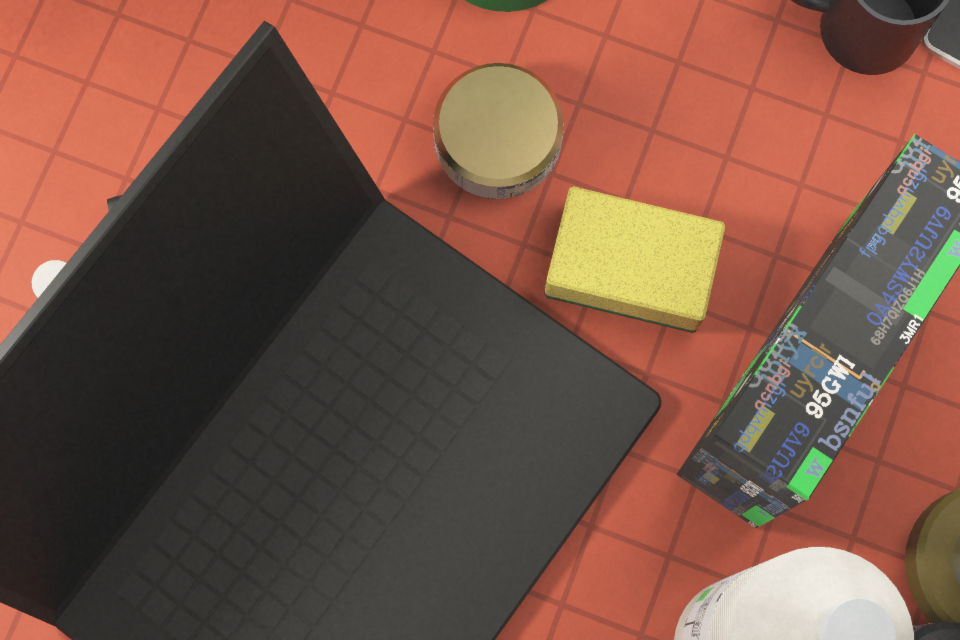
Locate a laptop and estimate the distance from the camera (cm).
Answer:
(289, 403), 101.9 cm

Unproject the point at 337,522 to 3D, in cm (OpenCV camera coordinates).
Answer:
(-8.9, 12.7, 100.3)

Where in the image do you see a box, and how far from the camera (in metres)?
[835, 342], 0.870 metres

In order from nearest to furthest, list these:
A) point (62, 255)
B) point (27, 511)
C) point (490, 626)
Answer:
point (27, 511) < point (490, 626) < point (62, 255)

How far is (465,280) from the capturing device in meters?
1.038

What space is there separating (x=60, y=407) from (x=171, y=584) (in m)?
0.166

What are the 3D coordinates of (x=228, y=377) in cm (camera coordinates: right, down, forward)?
(-15.8, 3.6, 100.7)

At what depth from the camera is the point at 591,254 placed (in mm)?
1014

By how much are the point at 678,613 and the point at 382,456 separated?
0.689ft

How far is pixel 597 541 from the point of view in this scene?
3.325ft

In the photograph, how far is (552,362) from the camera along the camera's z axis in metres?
1.027

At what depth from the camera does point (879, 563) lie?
1011mm

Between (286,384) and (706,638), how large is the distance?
32.2 centimetres

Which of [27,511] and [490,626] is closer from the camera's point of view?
[27,511]

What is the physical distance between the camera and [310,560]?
0.997 m

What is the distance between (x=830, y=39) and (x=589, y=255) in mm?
229

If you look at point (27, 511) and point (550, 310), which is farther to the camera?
point (550, 310)

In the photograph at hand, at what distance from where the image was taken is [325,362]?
1.026 meters

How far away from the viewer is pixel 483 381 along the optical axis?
1.023 m
